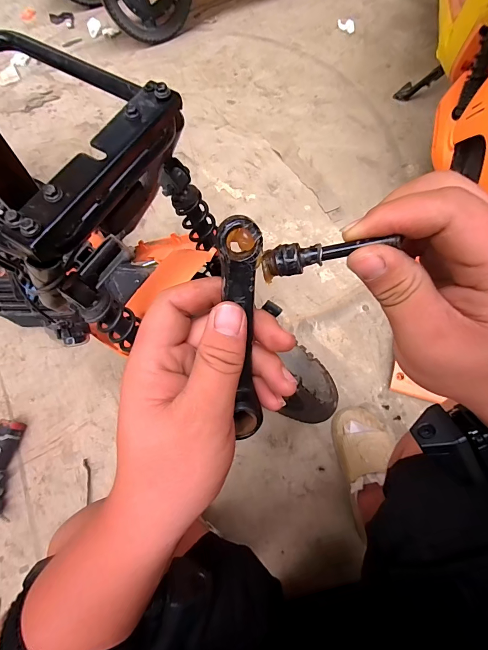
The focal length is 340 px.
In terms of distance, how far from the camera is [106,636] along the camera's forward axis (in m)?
0.181

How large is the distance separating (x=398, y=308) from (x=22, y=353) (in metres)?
1.025

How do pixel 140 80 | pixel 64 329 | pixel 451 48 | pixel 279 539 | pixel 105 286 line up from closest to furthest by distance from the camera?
pixel 64 329, pixel 105 286, pixel 279 539, pixel 451 48, pixel 140 80

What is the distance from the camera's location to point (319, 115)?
1273mm

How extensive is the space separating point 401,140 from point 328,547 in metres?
1.293

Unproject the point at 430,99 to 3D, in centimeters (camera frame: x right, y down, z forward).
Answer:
(70.2, -85.0, 126.4)

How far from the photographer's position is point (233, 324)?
0.168 m

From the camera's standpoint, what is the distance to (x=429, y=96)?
1268mm

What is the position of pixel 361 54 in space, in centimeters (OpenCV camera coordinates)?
(49.9, -114.5, 142.1)

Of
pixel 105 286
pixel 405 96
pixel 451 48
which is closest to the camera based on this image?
pixel 105 286

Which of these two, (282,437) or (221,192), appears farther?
(221,192)

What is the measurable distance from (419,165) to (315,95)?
0.508m

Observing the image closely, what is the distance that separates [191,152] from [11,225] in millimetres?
1089

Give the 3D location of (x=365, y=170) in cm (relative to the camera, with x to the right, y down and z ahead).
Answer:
(41.9, -53.2, 115.3)

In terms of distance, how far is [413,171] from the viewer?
3.759ft

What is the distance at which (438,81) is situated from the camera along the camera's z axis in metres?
1.256

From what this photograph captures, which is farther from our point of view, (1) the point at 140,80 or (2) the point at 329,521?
(1) the point at 140,80

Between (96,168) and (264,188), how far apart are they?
90.6 cm

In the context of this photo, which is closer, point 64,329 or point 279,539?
point 64,329

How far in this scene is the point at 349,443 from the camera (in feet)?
2.410

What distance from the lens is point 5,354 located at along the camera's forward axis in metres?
0.920

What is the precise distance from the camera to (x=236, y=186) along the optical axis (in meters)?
1.135

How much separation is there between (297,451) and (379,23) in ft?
6.216
